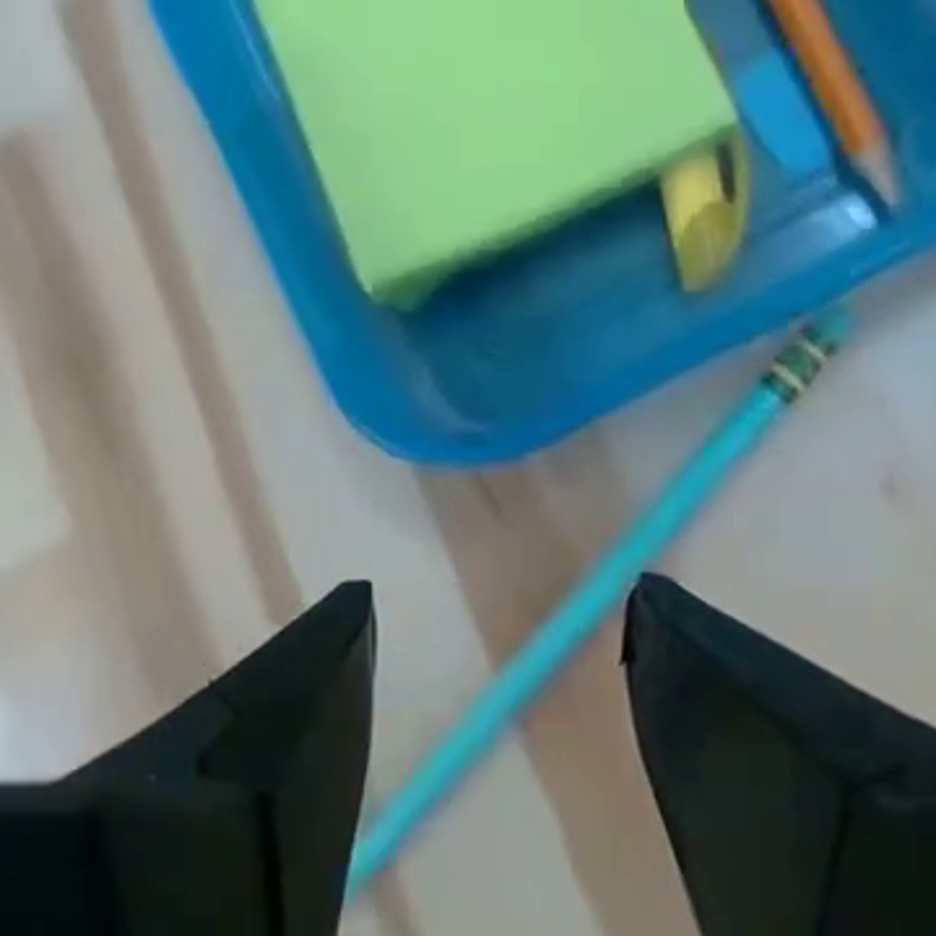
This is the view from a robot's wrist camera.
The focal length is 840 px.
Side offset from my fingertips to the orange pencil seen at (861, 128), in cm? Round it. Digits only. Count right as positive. 7
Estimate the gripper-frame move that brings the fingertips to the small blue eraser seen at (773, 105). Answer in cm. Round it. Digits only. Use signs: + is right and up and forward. (6, 7, 9)
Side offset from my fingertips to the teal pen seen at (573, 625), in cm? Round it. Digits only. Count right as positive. 2
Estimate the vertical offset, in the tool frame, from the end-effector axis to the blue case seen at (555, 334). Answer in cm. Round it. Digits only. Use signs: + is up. 2
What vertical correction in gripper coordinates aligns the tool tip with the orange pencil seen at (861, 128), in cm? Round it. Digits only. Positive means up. 6
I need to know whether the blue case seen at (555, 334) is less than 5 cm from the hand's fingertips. No.
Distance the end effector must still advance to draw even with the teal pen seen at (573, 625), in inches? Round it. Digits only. 2
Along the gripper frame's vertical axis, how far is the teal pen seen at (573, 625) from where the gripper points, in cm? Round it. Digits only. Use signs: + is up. -3
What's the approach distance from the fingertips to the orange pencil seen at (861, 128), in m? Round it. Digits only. 0.08
